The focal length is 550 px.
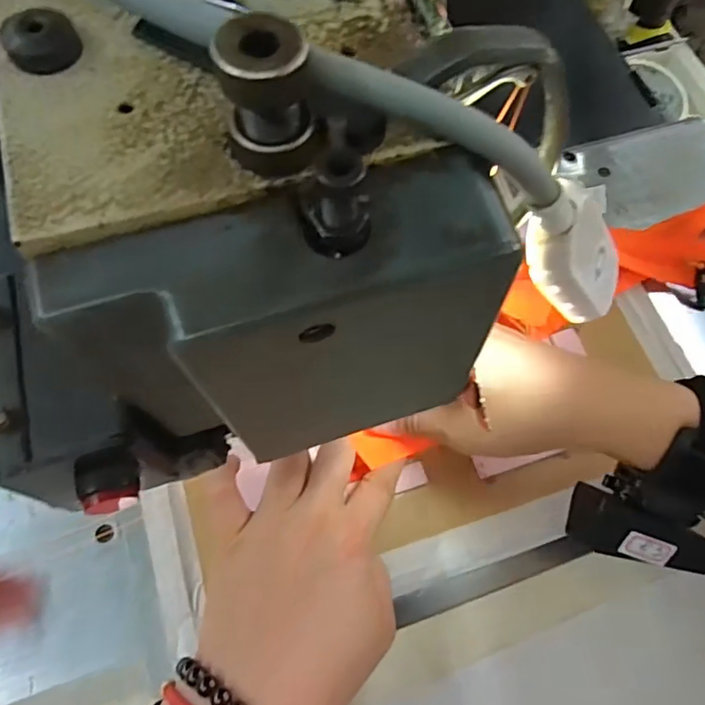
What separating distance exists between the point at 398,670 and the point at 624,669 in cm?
12.6

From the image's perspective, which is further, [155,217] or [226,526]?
[226,526]

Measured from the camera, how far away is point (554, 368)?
0.263 meters

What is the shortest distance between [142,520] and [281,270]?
0.827 ft

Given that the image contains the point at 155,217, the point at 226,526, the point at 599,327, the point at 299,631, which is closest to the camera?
the point at 155,217

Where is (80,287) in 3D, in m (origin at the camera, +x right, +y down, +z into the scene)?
(-0.056, -0.013, 0.117)

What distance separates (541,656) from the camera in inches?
11.64

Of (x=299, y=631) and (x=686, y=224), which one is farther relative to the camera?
(x=686, y=224)

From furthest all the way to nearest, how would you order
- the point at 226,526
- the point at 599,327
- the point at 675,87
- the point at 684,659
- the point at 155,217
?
the point at 675,87, the point at 599,327, the point at 684,659, the point at 226,526, the point at 155,217

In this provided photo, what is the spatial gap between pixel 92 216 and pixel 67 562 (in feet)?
0.869

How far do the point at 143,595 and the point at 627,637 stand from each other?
0.884 feet

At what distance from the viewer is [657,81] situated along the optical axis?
1.844 ft

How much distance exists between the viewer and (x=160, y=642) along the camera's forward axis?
29.3 cm

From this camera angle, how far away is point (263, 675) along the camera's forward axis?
0.714 ft

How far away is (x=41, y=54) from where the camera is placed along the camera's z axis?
129mm

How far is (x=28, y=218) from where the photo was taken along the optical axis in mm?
116

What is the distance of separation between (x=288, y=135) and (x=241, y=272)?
31 mm

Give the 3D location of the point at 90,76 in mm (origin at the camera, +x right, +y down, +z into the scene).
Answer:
(-61, -64, 133)

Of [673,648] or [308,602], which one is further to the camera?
[673,648]

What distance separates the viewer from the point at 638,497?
10.57 inches

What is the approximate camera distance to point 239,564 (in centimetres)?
25.4

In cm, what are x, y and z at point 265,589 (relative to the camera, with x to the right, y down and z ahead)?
(-3.8, 10.4, 24.4)

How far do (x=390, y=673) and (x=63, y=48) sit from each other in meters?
0.298
